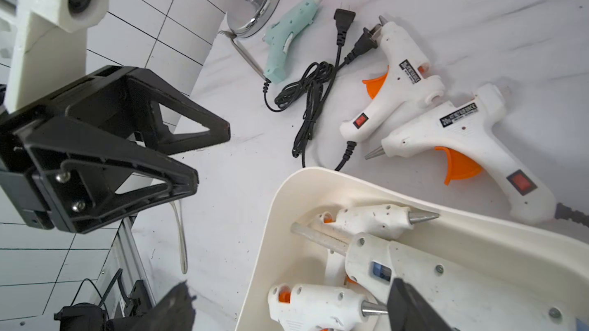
Operator: The black plug at (342, 15) sits on which side of the fingers, left or right? Format: JSON
Robot: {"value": "right"}
Operator: How far does the camera sit from the black plug at (342, 15) in mm? A rough figure will do. Format: JSON
Robot: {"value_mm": 385}
Operator: Should the gripper go up or down in the onboard camera view so it's aimed squarely at the black plug at (342, 15)? Format: JSON
Robot: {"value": "up"}
